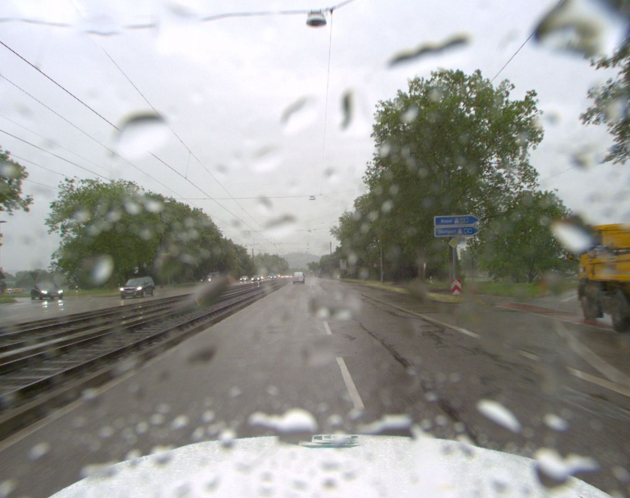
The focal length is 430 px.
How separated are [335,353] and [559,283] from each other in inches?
1465

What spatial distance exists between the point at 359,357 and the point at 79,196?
53443 mm

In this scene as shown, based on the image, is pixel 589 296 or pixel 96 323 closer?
pixel 589 296

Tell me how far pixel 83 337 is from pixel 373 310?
1053 cm

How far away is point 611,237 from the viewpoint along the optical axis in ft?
44.1

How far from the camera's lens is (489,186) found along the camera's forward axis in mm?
33167

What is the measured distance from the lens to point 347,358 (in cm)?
781

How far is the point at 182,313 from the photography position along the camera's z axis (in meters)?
18.8

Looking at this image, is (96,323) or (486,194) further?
(486,194)

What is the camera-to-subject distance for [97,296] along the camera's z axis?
42.1 meters

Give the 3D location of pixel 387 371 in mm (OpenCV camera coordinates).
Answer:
(1125, 1894, 6668)

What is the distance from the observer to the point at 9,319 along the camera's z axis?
17025 mm

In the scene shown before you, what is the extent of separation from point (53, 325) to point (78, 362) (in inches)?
328

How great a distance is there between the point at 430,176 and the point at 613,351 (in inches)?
1044

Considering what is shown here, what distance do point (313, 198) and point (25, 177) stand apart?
22229 millimetres

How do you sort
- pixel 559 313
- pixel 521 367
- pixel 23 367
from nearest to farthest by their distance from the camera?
pixel 521 367
pixel 23 367
pixel 559 313

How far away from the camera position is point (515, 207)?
33.1 meters

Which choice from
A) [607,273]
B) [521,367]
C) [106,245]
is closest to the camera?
[521,367]

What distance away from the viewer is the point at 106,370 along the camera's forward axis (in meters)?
7.78

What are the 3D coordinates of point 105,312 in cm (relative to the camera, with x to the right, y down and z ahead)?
(-970, 291, 2005)

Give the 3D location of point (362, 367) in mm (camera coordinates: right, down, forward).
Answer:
(780, 1913, 6968)

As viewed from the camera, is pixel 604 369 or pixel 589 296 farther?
pixel 589 296

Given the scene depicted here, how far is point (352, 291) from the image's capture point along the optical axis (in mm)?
36585
